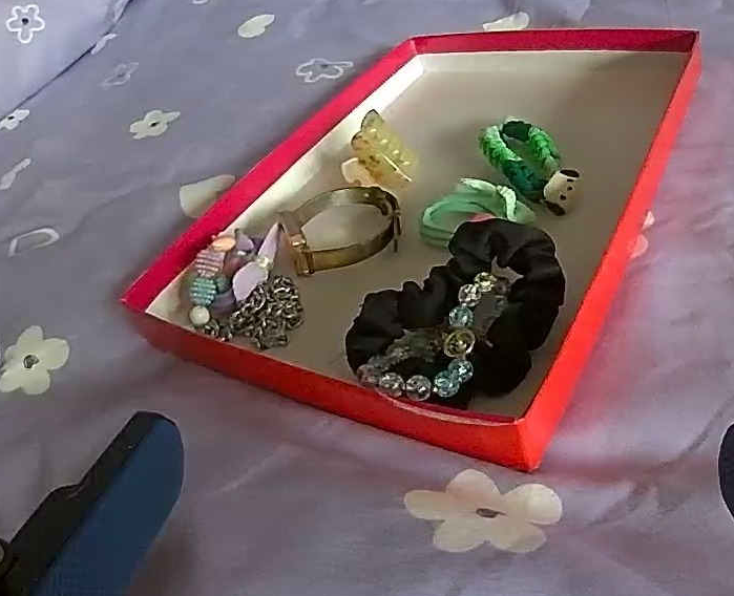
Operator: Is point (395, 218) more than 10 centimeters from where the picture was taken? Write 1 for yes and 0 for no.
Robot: 1
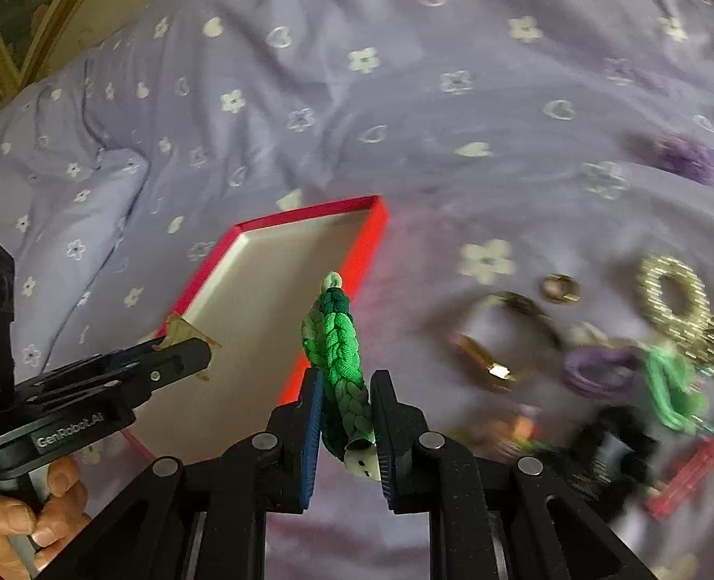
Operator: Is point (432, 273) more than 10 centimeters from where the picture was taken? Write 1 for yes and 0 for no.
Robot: 1
